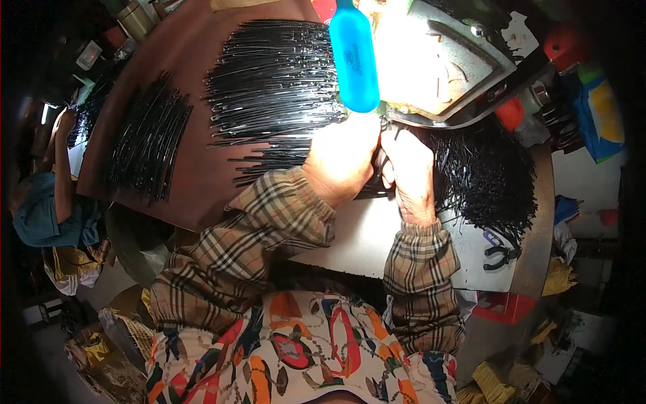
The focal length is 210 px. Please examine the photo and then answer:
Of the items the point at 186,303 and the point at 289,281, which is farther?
the point at 289,281

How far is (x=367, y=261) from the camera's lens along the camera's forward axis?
316 mm

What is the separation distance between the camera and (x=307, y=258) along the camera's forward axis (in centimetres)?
30.7

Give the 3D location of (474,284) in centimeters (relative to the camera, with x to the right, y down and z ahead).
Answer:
(33.2, 15.3, 33.5)

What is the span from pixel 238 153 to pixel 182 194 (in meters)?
0.123

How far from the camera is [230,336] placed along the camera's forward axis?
176mm

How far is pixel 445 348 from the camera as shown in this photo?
20.2cm

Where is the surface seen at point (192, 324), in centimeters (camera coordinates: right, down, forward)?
(-13.2, 11.4, 15.9)

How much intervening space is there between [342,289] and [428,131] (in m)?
0.355

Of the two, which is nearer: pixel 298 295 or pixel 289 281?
pixel 298 295

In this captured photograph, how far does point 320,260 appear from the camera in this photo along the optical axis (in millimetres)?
309

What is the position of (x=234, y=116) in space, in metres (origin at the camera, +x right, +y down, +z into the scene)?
(-0.142, -0.160, 0.292)

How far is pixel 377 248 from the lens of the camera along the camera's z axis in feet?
1.044

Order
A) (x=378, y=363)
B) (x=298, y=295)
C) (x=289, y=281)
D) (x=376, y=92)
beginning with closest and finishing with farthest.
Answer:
(x=376, y=92) < (x=378, y=363) < (x=298, y=295) < (x=289, y=281)

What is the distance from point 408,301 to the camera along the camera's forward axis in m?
0.278

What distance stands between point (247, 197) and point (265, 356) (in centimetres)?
16.9

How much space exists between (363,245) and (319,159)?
167 millimetres

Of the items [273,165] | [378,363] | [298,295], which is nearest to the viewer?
[378,363]

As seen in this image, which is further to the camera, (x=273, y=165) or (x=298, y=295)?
(x=298, y=295)

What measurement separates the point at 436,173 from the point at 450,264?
0.167 meters

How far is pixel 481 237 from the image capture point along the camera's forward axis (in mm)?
338

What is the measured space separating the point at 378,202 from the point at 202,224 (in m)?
0.289

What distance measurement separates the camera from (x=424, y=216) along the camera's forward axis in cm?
24.1
